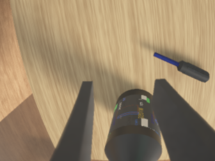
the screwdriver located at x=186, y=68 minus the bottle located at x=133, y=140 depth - 4.0cm.
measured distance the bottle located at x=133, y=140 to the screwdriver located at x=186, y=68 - 10.3cm.
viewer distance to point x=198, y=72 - 17.2cm.
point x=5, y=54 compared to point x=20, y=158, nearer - Point x=5, y=54.
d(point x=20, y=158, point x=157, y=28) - 246.1cm.
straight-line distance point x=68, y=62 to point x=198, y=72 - 16.8cm.
